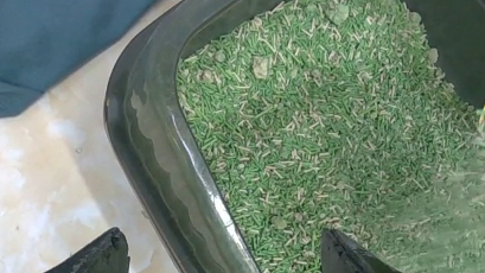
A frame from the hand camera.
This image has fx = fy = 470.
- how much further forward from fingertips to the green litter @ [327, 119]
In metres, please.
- I'd say 0.150 metres.
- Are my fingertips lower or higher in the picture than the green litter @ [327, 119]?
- The fingertips are lower in the picture.
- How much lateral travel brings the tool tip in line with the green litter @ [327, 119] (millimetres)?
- 68 millimetres right.
